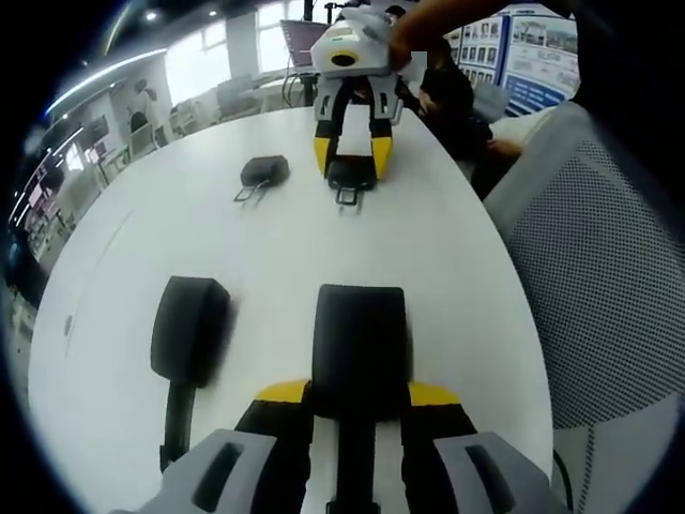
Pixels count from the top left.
I'm trying to figure out how much farther back pixel (199,206) is than pixel (298,375). Any idea in meters? Tell me briefly.
Around 0.107 meters, I think.

Who is nearer to the camera, pixel (260,362) or pixel (275,224)? Tell me briefly.
Should be pixel (260,362).

By how much does the camera's distance to pixel (358,187) exceed its distance to pixel (499,383) in meters? Tell me briefly.
Around 0.110 meters, I think.

Camera-to-pixel (431,353) range in meters? Tell me briefly.
0.130 meters, roughly.

How much distance lies between pixel (358,187) and pixel (260,362), point to point in meters? Tell me briefly.
0.187 meters or so.

What's the as-the-crow-flies distance from pixel (275,224) to pixel (431,353) in meters? Tell me briefly.
Around 0.172 meters, point to point.

How far do you reckon pixel (298,375) is from pixel (499,383) in meters? Answer in a sentence.
I get 0.129 meters.

